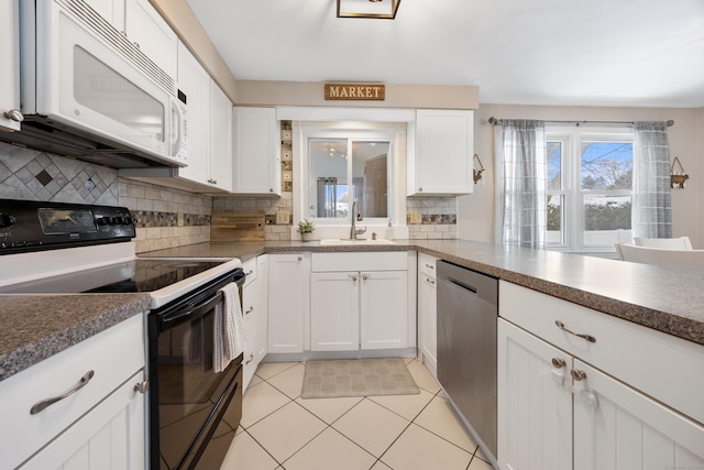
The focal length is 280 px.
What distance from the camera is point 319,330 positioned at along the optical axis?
7.18ft

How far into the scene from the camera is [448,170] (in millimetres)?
2588

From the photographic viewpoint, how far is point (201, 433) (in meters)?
1.01

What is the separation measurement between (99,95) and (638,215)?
452 cm

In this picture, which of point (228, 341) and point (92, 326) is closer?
point (92, 326)

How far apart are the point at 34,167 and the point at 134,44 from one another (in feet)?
2.00

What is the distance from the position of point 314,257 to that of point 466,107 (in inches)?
77.6

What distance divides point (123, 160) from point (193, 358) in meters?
0.99

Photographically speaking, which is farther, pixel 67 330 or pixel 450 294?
pixel 450 294

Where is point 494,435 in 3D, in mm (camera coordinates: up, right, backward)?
(-837, 596, -1161)

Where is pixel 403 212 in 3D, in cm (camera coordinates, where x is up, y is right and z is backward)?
(23, 53, -286)

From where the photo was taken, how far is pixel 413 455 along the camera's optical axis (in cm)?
133

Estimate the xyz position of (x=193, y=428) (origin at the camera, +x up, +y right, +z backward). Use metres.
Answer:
(-0.66, -0.54, -0.95)

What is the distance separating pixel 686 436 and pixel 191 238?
2.64 m

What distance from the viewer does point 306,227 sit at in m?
2.62

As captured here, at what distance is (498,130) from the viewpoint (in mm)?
2971

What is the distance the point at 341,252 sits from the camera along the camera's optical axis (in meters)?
2.18

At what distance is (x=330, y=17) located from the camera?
1.73 meters

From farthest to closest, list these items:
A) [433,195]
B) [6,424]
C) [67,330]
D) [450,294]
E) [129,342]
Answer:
[433,195]
[450,294]
[129,342]
[67,330]
[6,424]

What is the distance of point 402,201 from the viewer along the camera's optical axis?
9.39 ft

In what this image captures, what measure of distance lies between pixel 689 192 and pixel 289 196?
442 cm

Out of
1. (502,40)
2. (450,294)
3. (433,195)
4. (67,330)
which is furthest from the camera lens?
(433,195)

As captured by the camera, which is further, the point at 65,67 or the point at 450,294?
the point at 450,294
